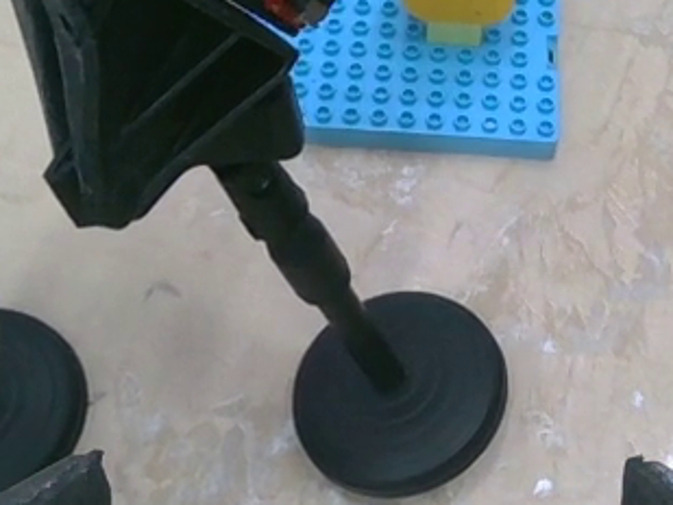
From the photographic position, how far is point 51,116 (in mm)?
281

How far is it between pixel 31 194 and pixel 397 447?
0.267 metres

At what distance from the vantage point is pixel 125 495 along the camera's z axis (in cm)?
47.5

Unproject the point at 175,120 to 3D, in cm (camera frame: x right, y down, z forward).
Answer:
(-4.6, -3.8, 28.0)

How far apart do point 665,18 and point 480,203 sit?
0.185 meters

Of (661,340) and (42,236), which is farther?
(42,236)

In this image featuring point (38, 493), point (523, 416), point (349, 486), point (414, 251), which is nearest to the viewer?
point (38, 493)

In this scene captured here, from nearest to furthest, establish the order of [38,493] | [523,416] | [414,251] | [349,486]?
[38,493] → [349,486] → [523,416] → [414,251]

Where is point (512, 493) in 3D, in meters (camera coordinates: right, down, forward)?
(0.090, 0.122, 0.463)

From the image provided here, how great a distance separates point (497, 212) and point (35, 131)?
278mm

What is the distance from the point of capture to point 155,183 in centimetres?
29.3

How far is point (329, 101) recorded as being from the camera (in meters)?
0.557

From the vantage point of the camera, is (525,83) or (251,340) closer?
(251,340)

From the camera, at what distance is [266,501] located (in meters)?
0.469

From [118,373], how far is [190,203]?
108 millimetres

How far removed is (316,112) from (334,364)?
164 millimetres

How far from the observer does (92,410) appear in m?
0.497

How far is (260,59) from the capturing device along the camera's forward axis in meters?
0.273

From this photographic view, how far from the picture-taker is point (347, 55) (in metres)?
0.572

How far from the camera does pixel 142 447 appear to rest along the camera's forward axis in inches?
19.14

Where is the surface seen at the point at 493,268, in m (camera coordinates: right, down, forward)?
(0.089, 0.010, 0.522)

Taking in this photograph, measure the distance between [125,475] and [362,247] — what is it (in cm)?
17.7
